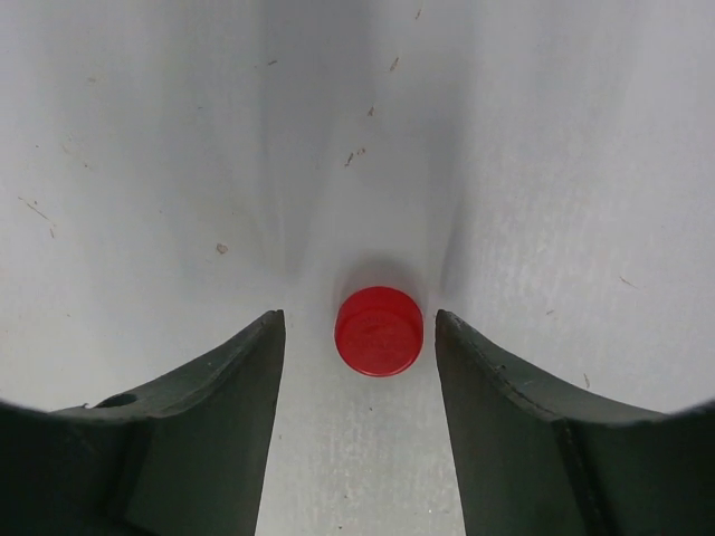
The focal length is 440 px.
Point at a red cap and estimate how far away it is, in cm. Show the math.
Location: (378, 326)
Endpoints: (379, 287), (379, 375)
Span in pixels = 375 - 287 = 88 px
True span ≈ 3.3 cm
Depth = focal length * true span / span in pixels = 440 * 3.3 / 88 = 16.5 cm
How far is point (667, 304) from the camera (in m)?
0.153
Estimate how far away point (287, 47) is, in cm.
13.4
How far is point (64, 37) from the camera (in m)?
0.139
